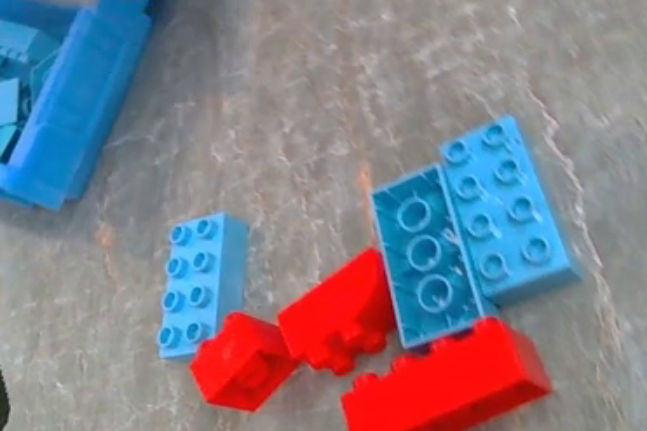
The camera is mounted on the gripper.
Starting at the blue lego at [204, 267] in the picture, which direction, right or left, leads horizontally to the red lego at [480, 374]?
right
If I drag the blue lego at [204, 267] straight toward the red lego at [480, 374], which way does it move in the image, left or right?
right
If a banner gradually covered the image from the top down, which of the blue brick at [518, 259] or the red lego at [480, 374] would be hidden first?
the blue brick
A gripper heading camera-left to come level with the blue brick at [518, 259] halts here. Which error is this, stopped short or overshot?
overshot
From the camera's view, is it false that the blue brick at [518, 259] is to the left of the gripper?
yes
